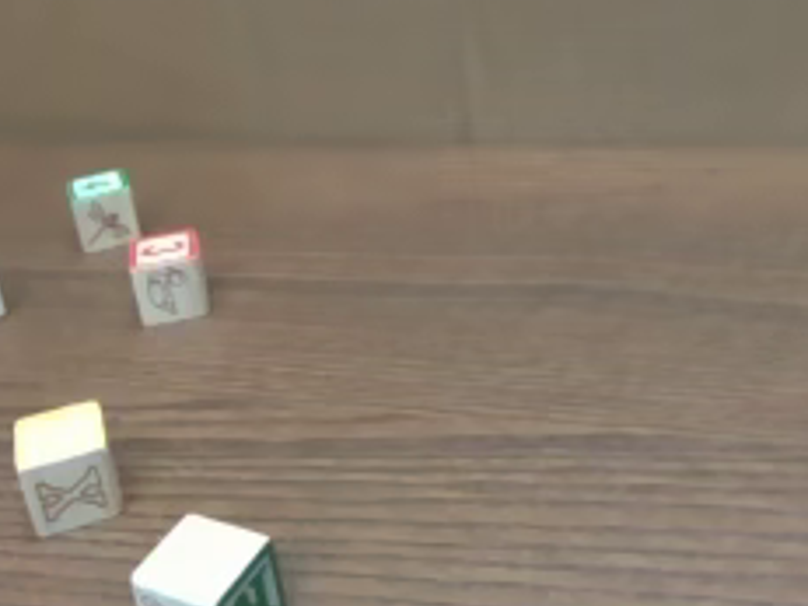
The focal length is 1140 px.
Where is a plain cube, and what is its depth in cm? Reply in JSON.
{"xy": [68, 478], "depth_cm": 38.1}
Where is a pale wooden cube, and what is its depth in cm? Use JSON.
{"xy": [208, 579], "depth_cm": 31.9}
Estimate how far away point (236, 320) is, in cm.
50.4
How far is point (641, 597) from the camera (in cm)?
33.5
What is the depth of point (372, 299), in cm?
51.1
